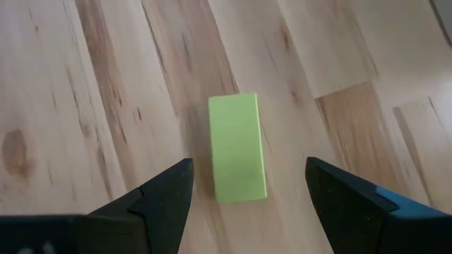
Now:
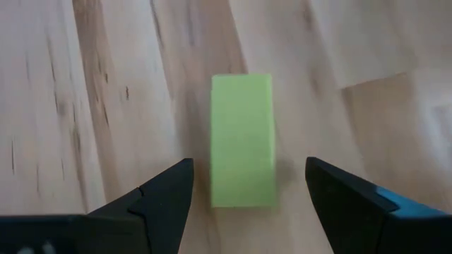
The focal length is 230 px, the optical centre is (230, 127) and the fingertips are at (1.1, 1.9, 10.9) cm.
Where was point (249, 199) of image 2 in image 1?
[246, 193]
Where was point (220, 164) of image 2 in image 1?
[220, 166]
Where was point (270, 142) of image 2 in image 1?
[259, 146]
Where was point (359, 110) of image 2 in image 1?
[331, 114]
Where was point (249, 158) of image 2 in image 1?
[243, 160]
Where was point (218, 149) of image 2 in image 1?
[218, 155]
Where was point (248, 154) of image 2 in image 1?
[242, 157]
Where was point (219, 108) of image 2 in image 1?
[217, 124]
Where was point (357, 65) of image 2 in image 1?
[328, 78]
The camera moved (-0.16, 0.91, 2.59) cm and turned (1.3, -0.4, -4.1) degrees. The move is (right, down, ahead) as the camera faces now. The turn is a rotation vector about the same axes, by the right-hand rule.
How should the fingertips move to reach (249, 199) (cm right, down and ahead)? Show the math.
In image 1: (246, 193)
Lens distortion: small
With the camera's turn undone = (246, 193) rotated by (-1.3, 0.4, 4.1) degrees = (243, 200)
Shift in x = 243 - 249 = -6 px, too small to triangulate
Depth by eye: about 10.2 cm
Right of the camera = (x - centre x) * depth / focal length = (249 - 230) * 10.2 / 230 = 0.8 cm
Down from the camera = (y - centre y) * depth / focal length = (199 - 127) * 10.2 / 230 = 3.2 cm
Offset = (right, down, depth) - fingertips = (0.8, 3.2, 10.2) - (1.1, 1.9, 10.9) = (-0.3, 1.3, -0.7) cm
Is that point where the fingertips would close? maybe
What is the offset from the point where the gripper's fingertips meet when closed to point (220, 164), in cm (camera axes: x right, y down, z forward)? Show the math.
In image 1: (220, 166)
Lens distortion: small
With the camera's turn undone = (220, 166) rotated by (-1.3, 0.4, 4.1) degrees = (219, 171)
Shift in y = 171 - 164 = 7 px, too small to triangulate
Depth by eye: about 10.4 cm
Right of the camera = (x - centre x) * depth / focal length = (220 - 230) * 10.4 / 230 = -0.5 cm
Down from the camera = (y - centre y) * depth / focal length = (164 - 127) * 10.4 / 230 = 1.7 cm
Offset = (right, down, depth) - fingertips = (-0.5, 1.7, 10.4) - (1.1, 1.9, 10.9) = (-1.6, -0.2, -0.5) cm
Is that point where the fingertips would close? yes
